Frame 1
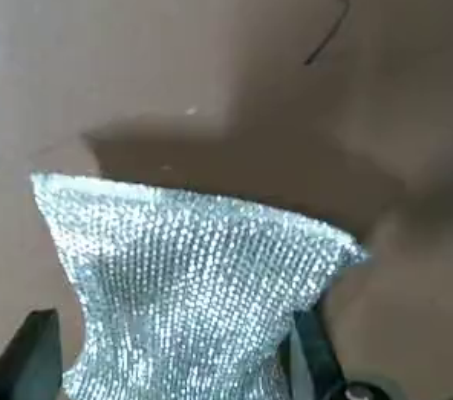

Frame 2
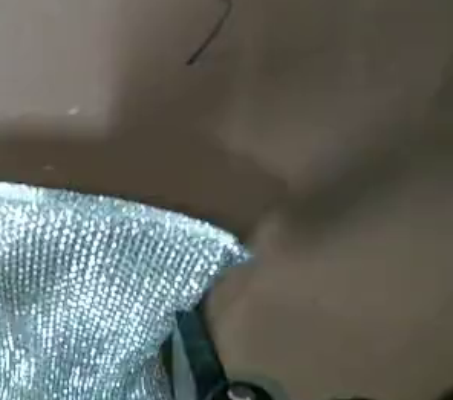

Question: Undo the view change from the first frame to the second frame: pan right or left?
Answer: Left

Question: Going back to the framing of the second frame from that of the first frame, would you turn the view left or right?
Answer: Right

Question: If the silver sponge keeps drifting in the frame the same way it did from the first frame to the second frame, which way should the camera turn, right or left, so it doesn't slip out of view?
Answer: Left

